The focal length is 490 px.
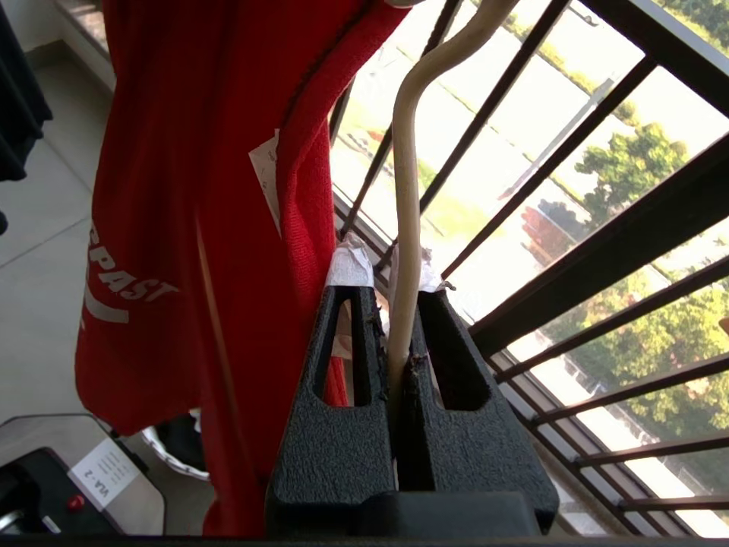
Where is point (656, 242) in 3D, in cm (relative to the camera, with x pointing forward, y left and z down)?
(70.6, -40.9, -4.3)

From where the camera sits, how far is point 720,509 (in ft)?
2.975

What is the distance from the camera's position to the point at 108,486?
90.6 centimetres

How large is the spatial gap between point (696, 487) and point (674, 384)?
264 mm

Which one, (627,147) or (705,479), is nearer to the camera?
(627,147)

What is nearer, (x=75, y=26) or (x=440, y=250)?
(x=440, y=250)

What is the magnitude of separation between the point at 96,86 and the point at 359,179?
1.079 metres

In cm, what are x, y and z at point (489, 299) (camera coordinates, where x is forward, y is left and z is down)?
(105.9, -26.4, 5.6)

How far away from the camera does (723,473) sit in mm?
867

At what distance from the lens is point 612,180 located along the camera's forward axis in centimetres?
72.1

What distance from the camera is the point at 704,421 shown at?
0.837 meters

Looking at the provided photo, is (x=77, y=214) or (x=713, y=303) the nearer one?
(x=713, y=303)

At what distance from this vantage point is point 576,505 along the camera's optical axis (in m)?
1.045

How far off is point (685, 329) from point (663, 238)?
17.5 cm

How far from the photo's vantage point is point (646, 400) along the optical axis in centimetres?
89.1

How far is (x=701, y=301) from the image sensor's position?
0.725 meters

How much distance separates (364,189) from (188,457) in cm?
64.0

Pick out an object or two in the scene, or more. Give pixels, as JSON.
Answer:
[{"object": "hanger", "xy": [408, 191]}]
